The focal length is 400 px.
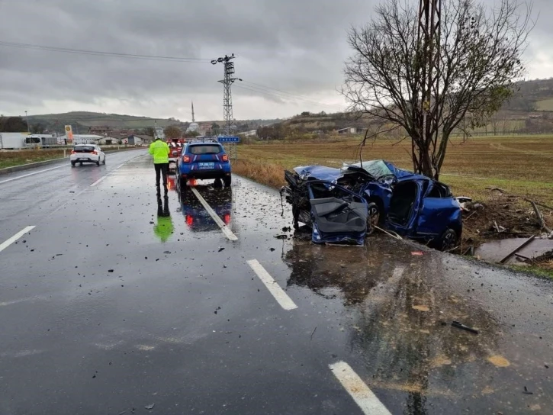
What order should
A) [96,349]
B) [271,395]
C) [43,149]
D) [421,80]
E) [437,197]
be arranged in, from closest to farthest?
[271,395] → [96,349] → [437,197] → [421,80] → [43,149]

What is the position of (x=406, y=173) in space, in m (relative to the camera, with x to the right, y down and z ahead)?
(2.91, -0.76, 8.86)

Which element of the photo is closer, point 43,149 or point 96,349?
point 96,349

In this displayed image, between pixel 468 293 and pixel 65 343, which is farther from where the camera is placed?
pixel 468 293

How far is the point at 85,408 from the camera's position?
9.01 ft

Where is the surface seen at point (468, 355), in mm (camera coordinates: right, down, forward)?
(1659, 1274, 3426)

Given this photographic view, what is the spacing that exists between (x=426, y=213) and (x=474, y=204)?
159 inches

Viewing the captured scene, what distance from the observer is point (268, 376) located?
10.2 feet

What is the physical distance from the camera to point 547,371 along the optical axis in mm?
3170

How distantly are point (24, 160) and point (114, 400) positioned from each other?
3542 centimetres

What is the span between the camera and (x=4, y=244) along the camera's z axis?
6926 mm

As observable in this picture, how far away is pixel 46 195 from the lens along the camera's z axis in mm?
12796

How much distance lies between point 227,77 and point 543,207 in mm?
24729

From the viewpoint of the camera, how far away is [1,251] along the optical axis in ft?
21.4

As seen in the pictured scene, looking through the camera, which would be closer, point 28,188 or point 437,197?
point 437,197

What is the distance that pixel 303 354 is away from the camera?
11.2ft

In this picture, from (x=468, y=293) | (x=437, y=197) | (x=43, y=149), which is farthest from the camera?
(x=43, y=149)

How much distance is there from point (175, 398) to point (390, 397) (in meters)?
1.54

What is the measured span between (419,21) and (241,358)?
10275mm

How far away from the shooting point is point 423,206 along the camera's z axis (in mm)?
8107

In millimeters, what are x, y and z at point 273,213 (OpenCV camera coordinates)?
(-77, 145, 10055)

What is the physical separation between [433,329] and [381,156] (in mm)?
46873

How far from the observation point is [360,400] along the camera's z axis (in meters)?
2.82
